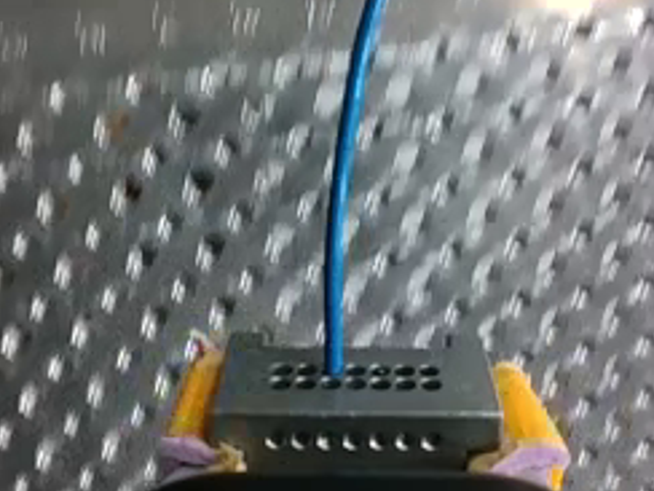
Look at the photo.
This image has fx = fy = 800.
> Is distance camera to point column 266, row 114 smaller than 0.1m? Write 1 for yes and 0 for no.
0
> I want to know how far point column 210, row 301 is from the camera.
0.24m
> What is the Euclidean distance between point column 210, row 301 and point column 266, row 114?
0.06m
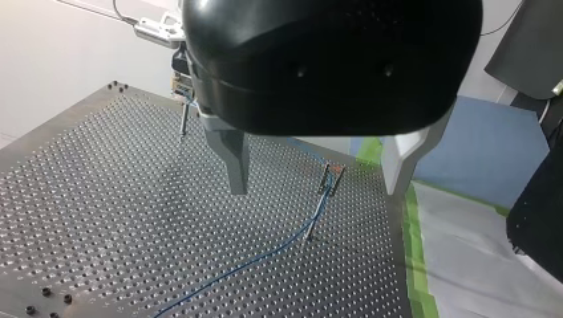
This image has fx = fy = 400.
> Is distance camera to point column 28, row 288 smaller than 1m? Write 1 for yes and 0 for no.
1
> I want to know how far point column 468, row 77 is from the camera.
1.56m
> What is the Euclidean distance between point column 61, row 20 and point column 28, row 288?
1.30m
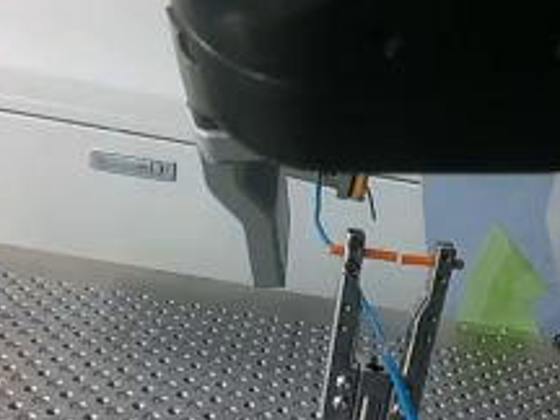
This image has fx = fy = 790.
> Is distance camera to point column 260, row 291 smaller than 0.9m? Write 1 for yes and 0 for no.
1
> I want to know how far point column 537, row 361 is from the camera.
0.59m
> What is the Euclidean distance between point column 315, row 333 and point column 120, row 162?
0.59m
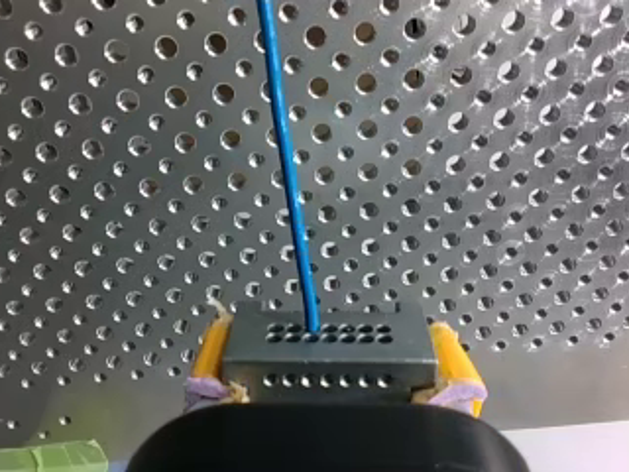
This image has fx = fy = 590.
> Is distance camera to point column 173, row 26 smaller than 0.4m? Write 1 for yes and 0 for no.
1
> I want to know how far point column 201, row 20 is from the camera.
0.23m
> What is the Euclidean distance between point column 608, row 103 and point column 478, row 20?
0.07m
